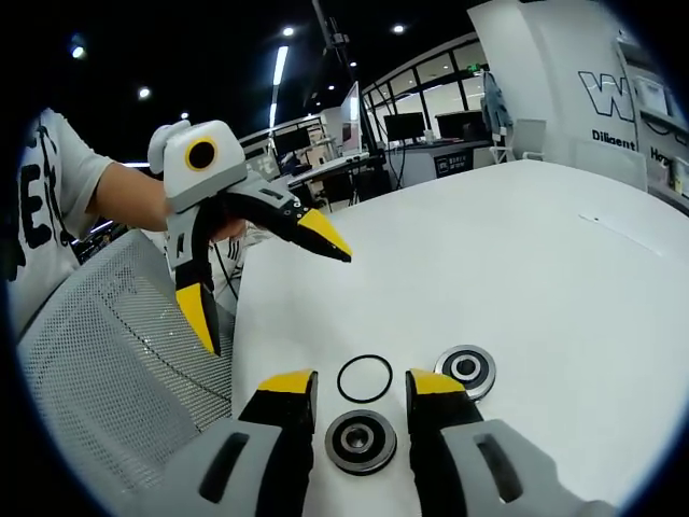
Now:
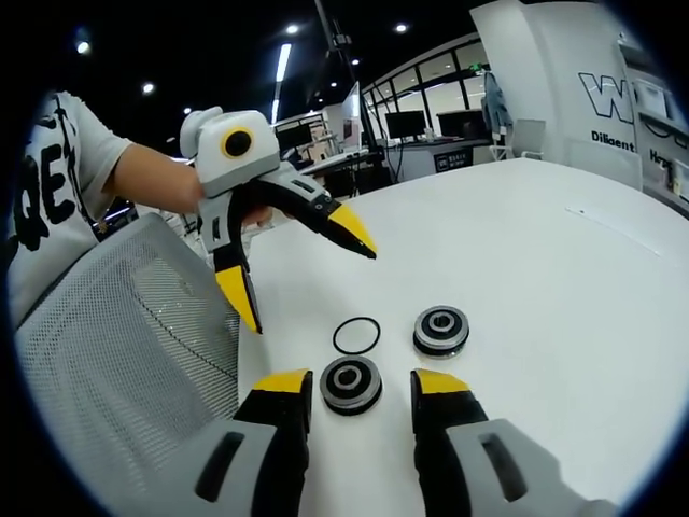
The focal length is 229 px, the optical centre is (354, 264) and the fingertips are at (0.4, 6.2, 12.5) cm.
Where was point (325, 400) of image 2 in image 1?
[332, 460]
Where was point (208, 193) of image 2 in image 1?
[175, 208]
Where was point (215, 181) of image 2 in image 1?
[182, 195]
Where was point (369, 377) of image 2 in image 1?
[383, 439]
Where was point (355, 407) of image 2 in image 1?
[366, 470]
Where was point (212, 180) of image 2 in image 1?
[178, 194]
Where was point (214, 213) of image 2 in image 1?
[180, 229]
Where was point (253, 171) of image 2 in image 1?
[220, 183]
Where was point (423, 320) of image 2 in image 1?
[444, 364]
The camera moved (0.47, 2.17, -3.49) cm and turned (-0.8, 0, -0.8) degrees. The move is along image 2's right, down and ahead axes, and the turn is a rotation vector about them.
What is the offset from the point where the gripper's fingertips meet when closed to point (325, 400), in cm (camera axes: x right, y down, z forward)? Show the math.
Match in image 1: (332, 460)
Lens distortion: too large to triangulate
Estimated depth: about 13.3 cm
Right of the camera: about -2.0 cm
Down from the camera: about 9.0 cm
Offset = (right, down, depth) - fingertips = (-2.0, 9.0, 13.3) - (0.4, 6.2, 12.5) = (-2.4, 2.8, 0.8) cm
If I closed now, would that point be between the fingertips? no
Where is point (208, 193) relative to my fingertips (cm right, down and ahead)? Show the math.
Match in image 1: (175, 208)
Lens distortion: too large to triangulate
Estimated depth: about 16.0 cm
Right of the camera: about -12.6 cm
Down from the camera: about -6.1 cm
Offset = (right, down, depth) - fingertips = (-12.6, -6.1, 16.0) - (0.4, 6.2, 12.5) = (-13.0, -12.3, 3.5) cm
If I closed now, would that point be between the fingertips? no
